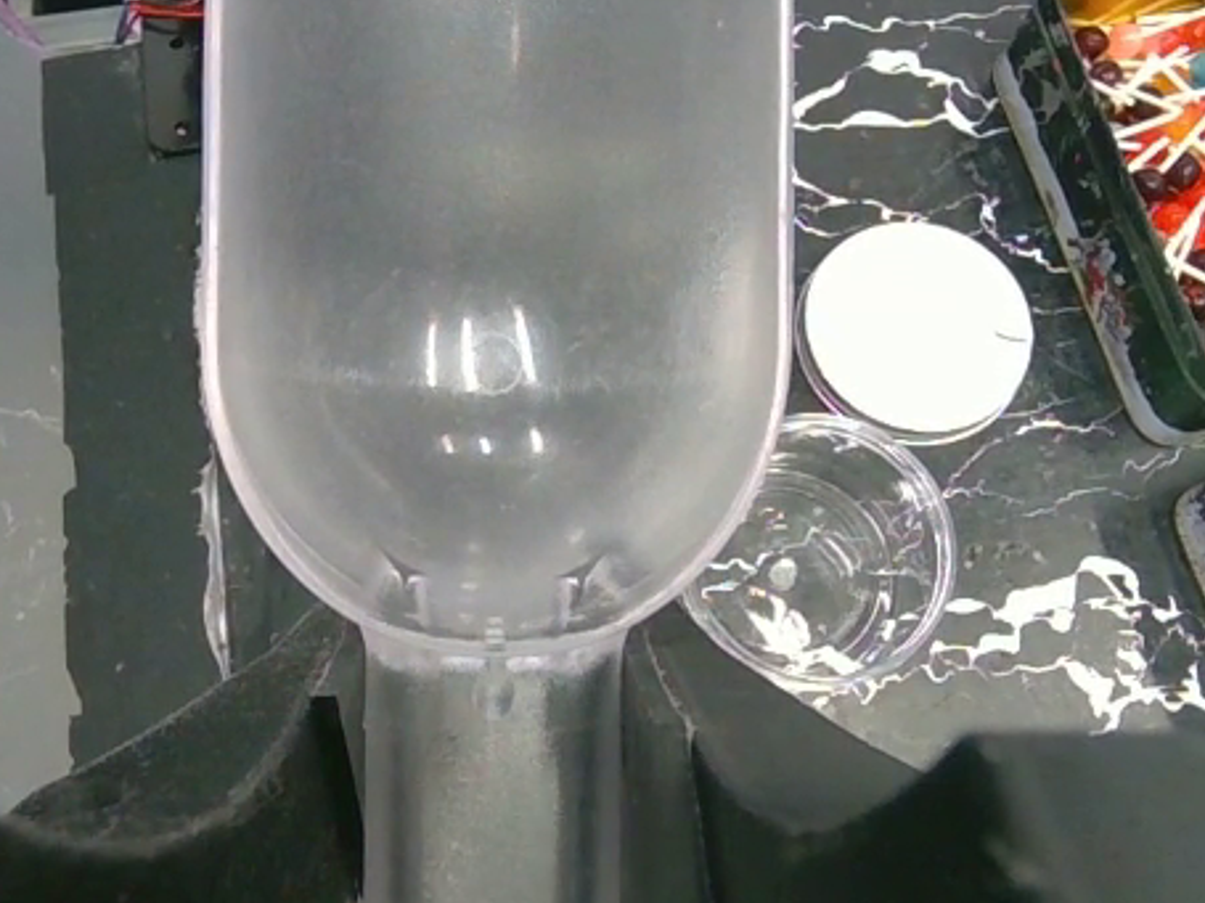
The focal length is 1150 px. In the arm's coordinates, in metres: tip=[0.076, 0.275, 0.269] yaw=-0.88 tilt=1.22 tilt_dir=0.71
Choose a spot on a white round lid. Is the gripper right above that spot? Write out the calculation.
White round lid: at (912, 305)
Going straight down, the gripper lands at: (528, 741)
Gap right in the picture ≈ 0.141 m
Gap up in the picture ≈ 0.150 m
Picture right, in the arm's axes = (cos(yaw), sin(yaw)) = (cos(-0.88), sin(-0.88)) = (0.637, -0.771)
Picture up, in the arm's axes = (-sin(yaw), cos(yaw)) = (0.771, 0.637)
Move = gap right × picture right + gap up × picture up = 0.141 × (0.637, -0.771) + 0.150 × (0.771, 0.637) = (0.205, -0.013) m
Goal = tip + move = (0.076, 0.275) + (0.205, -0.013) = (0.281, 0.262) m
Length of the move = √(0.205² + (-0.013)²) = 0.205 m
Lined up (within 0.02 m)? 0.205 ≥ 0.02, so no
